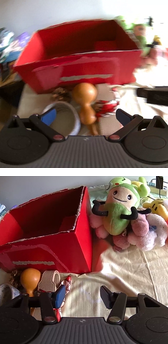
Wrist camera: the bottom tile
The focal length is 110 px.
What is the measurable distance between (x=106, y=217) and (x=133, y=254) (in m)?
0.11

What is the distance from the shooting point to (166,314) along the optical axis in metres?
0.05

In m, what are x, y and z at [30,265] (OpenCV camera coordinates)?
(-0.128, 0.014, 0.242)

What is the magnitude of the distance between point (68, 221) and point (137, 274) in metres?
0.23

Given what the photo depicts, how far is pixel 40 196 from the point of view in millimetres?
629

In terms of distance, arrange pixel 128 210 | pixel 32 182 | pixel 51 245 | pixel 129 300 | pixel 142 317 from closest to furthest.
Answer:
pixel 142 317, pixel 129 300, pixel 51 245, pixel 128 210, pixel 32 182

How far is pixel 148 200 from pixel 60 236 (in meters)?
0.43

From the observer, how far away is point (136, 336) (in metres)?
0.04

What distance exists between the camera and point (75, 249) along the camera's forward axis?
0.18 meters

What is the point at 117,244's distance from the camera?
0.25m

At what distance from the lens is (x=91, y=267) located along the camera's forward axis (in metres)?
0.25

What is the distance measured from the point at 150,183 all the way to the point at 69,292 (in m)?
0.63

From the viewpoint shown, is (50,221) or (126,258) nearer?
(126,258)

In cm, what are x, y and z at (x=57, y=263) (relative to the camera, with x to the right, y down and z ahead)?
(-5.5, 0.7, 22.1)

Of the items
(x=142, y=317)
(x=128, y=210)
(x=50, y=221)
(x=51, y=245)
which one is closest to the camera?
(x=142, y=317)

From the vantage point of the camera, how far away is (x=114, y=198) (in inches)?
7.94

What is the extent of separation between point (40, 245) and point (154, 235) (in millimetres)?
230

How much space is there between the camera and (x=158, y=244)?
20.2 cm

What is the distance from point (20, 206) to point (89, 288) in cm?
33.7

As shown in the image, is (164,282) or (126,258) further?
(126,258)

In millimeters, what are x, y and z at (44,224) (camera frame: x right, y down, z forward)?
(-141, -129, 366)

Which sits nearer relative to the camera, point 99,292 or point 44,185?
point 99,292

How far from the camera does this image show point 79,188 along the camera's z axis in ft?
0.82
